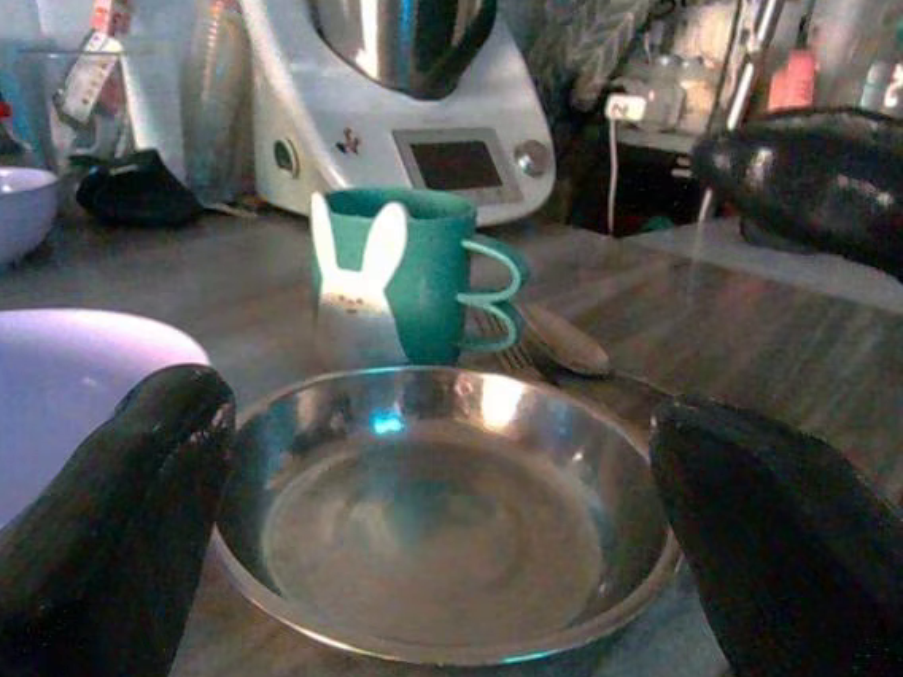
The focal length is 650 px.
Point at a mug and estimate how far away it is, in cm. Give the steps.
Pixel: (391, 248)
Edge pixels: (314, 279), (527, 271)
Span in the image = √((527 - 314)² + (279 - 271)²) = 213 px
Actual span ≈ 9.9 cm
Distance from the camera = focal length × actual span / span in the image = 650 × 9.9 / 213 = 30.2 cm
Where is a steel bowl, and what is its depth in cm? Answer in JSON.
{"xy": [420, 515], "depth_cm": 24.0}
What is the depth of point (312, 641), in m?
0.19
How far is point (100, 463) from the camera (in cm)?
6.9
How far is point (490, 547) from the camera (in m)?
0.23
